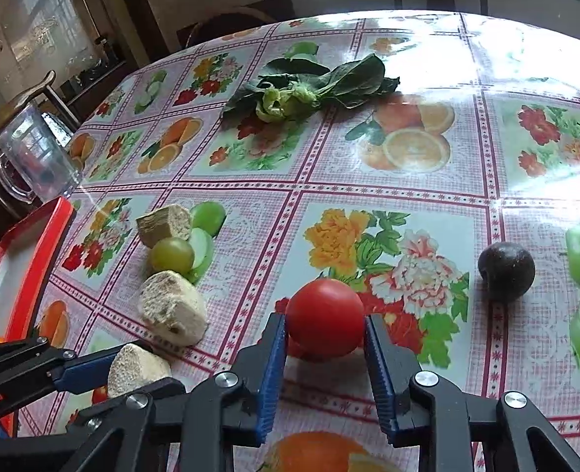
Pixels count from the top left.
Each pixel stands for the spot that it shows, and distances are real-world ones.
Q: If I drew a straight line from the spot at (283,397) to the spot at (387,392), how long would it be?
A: Going straight from the spot at (283,397) to the spot at (387,392) covers 6 centimetres.
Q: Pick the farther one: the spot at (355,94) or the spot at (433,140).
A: Given the spot at (355,94) and the spot at (433,140), the farther one from the lens is the spot at (355,94).
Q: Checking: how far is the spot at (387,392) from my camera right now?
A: The distance between the lens and the spot at (387,392) is 7 centimetres.
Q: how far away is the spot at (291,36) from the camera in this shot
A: Relative to the camera, the spot at (291,36) sits at a depth of 33 centimetres.
